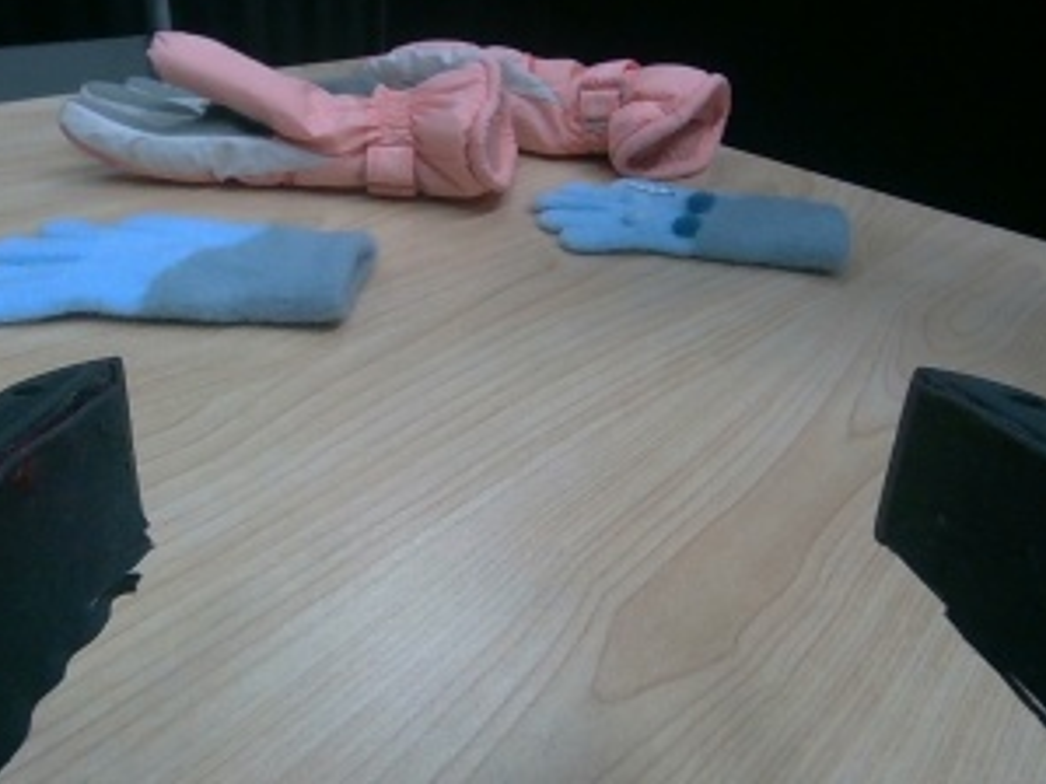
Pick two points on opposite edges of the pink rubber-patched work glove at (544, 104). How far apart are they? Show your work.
True span ≈ 5.0 cm
Endpoints: (540, 152), (549, 62)
Span in pixels = √((549 − 540)² + (152 − 62)²) = 90 px
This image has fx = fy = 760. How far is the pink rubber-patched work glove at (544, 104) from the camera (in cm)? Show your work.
Distance from the camera = focal length × true span ÷ span in pixels = 760 × 5.0 ÷ 90 = 42.2 cm
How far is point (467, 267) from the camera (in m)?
0.302
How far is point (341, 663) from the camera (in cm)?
14.9
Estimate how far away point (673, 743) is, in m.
0.139
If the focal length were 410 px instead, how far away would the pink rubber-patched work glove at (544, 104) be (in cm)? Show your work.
Distance from the camera = focal length × true span ÷ span in pixels = 410 × 5.0 ÷ 90 = 22.8 cm
